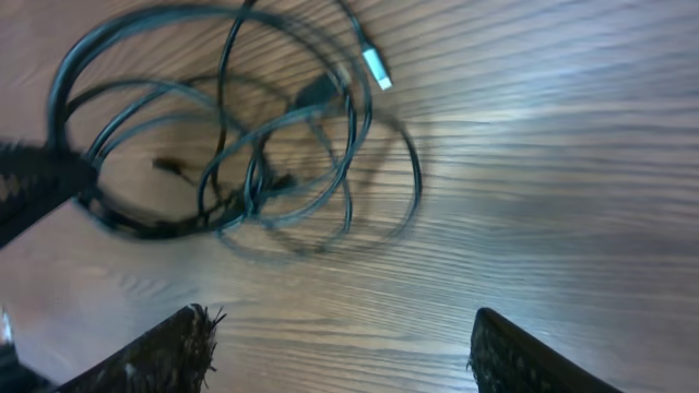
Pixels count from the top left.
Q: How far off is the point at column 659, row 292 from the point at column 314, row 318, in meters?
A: approx. 0.243 m
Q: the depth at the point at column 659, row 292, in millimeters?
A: approx. 191 mm
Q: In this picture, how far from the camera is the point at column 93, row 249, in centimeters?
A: approx. 49.8 cm
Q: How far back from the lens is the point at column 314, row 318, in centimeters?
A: approx. 31.8 cm
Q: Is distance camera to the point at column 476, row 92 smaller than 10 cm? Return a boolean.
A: false
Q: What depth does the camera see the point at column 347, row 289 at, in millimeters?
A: approx. 293 mm
